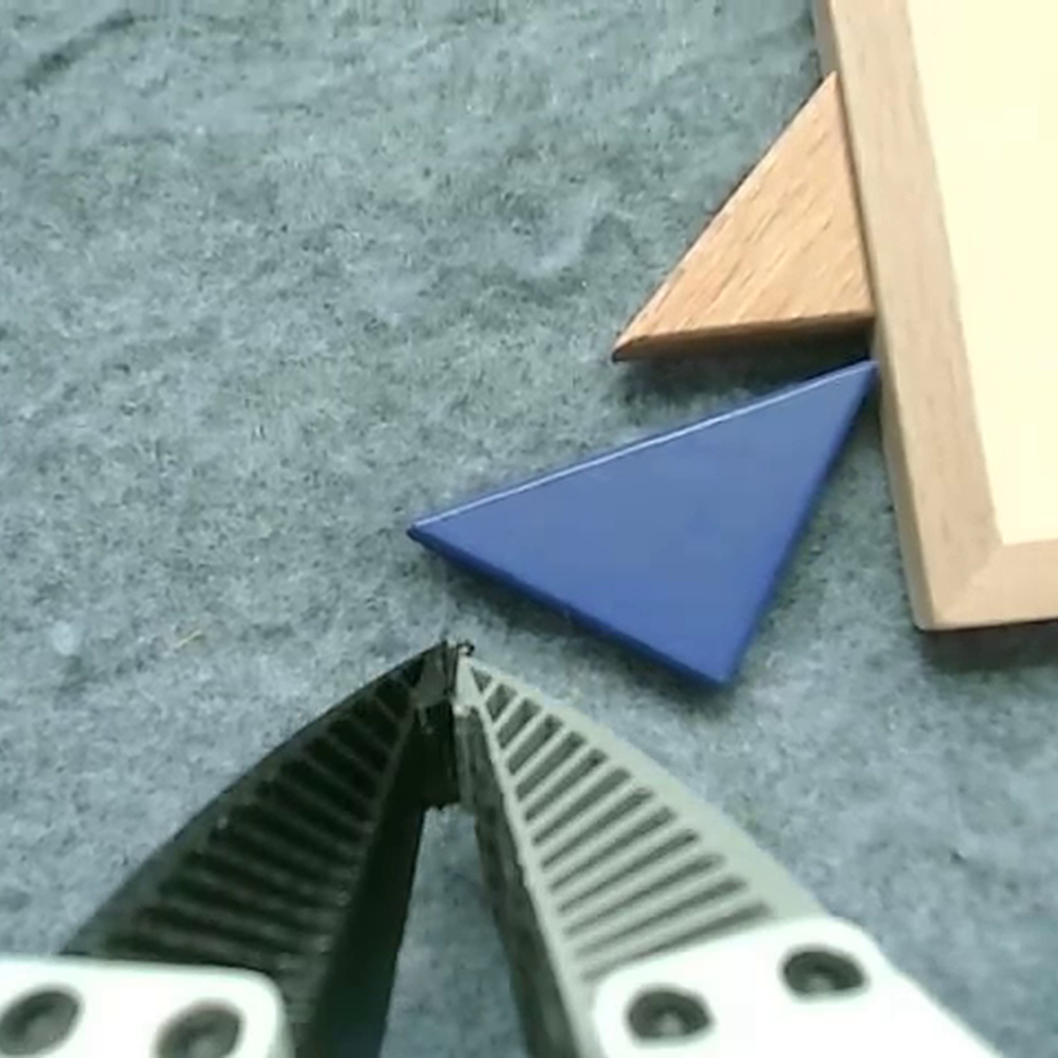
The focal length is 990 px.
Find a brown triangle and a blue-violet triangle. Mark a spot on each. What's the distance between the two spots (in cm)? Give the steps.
Brown triangle: pixel (774, 243), depth ≈ 13.2 cm
Blue-violet triangle: pixel (675, 532), depth ≈ 13.0 cm
Offset across the image ≈ 4.0 cm
Depth offset = 13.2 - 13.0 = 0.2 cm
Straight-line distance = sqrt(offset across the image^2 + depth offset^2) = sqrt(4.0^2 + 0.2^2) = 4.0 cm
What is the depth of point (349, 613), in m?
0.141
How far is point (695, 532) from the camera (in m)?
0.130
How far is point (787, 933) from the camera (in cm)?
7.7
